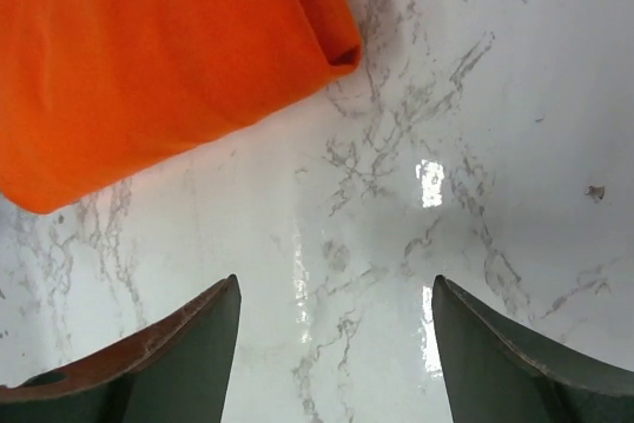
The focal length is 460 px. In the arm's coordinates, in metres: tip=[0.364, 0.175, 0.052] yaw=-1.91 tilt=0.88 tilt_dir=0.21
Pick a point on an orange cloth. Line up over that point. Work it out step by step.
Orange cloth: at (116, 57)
Spot straight below the gripper: (383, 268)
Error right in the image ~ -0.079 m
Error up in the image ~ 0.078 m
Image right, in the arm's axes = (cos(yaw), sin(yaw)) = (cos(-1.91), sin(-1.91)) = (-0.333, -0.943)
Image up, in the arm's axes = (-sin(yaw), cos(yaw)) = (0.943, -0.333)
Move = error right * image right + error up * image up = -0.079 * (-0.333, -0.943) + 0.078 * (0.943, -0.333) = (0.100, 0.049) m
Target = tip + move = (0.364, 0.175) + (0.100, 0.049) = (0.464, 0.224) m
Distance to move = sqrt(0.100**2 + 0.049**2) = 0.111 m
Lined up before the move (within 0.02 m)? 0.111 >= 0.02, so no
